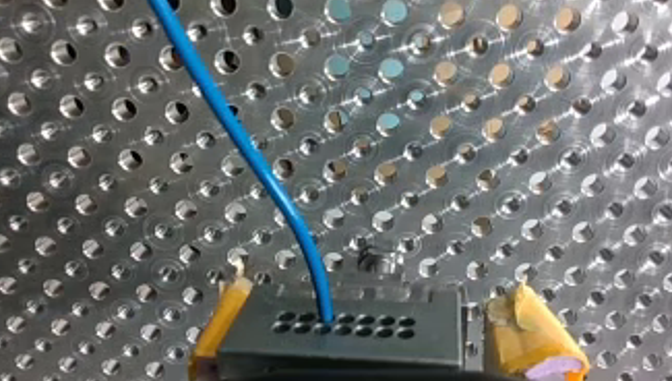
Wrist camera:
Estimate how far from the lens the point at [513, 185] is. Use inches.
9.4 inches.

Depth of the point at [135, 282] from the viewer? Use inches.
10.6 inches.

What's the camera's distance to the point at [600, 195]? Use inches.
9.4 inches.

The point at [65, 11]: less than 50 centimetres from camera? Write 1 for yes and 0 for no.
1

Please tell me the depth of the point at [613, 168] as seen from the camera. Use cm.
23.3 centimetres.

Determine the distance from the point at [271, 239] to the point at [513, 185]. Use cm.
10.0 centimetres.

